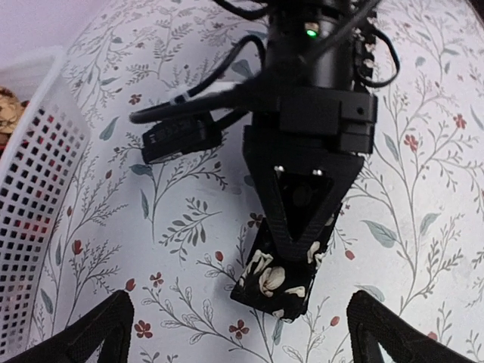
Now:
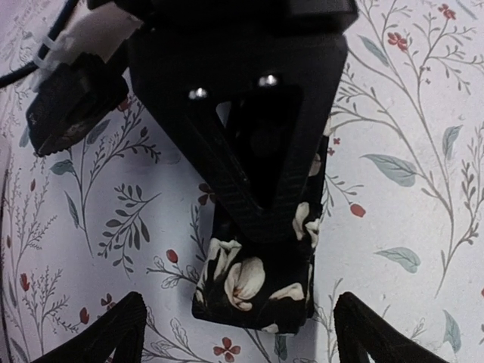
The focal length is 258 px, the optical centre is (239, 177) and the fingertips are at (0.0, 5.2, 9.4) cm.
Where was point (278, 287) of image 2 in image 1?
[291, 286]
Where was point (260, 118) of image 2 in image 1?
[302, 180]
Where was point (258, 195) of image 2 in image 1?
[292, 229]
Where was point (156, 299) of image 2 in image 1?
[198, 283]
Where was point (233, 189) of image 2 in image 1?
[279, 223]
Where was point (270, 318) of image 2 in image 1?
[281, 304]
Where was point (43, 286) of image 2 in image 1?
[97, 254]
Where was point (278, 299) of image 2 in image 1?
[289, 293]
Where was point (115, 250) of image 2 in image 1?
[175, 242]
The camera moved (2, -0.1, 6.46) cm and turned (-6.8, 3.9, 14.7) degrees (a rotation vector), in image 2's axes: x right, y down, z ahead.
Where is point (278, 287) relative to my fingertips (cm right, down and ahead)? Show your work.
Match in image 1: (291, 286)
Lens distortion: small
Without the rotation = (291, 286) rotated by (6.8, -3.9, -14.7) degrees = (292, 237)
Shift in y = 237 - 287 = -50 px
Pixels from centre = 237 - 177 = 60 px
Depth = (focal length * move down - pixels from centre * move ahead) / shift = (258 * (-0.1) - 60 * 6.46) / (-50) = (-25.8 - 387.6) / (-50) = -413.4 / (-50) = 8.3 cm
Right of the camera ≈ 1.3 cm
Down from the camera ≈ 3.8 cm
Offset = (right, down, depth) - fingertips = (1.3, 3.8, 8.3) - (0.0, 5.2, 9.4) = (1.3, -1.4, -1.1) cm
If I closed now, would that point be between the fingertips? maybe
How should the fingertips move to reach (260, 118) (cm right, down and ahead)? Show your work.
Match in image 1: (302, 180)
Lens distortion: too large to triangulate
Estimated depth ≈ 12.2 cm
Right of the camera = (x - centre x) * depth / focal length = (260 - 239) * 12.2 / 258 = 1.0 cm
Down from the camera = (y - centre y) * depth / focal length = (118 - 177) * 12.2 / 258 = -2.8 cm
Offset = (right, down, depth) - fingertips = (1.0, -2.8, 12.2) - (0.0, 5.2, 9.4) = (1.0, -8.0, 2.8) cm
If I closed now, would that point be between the fingertips? no
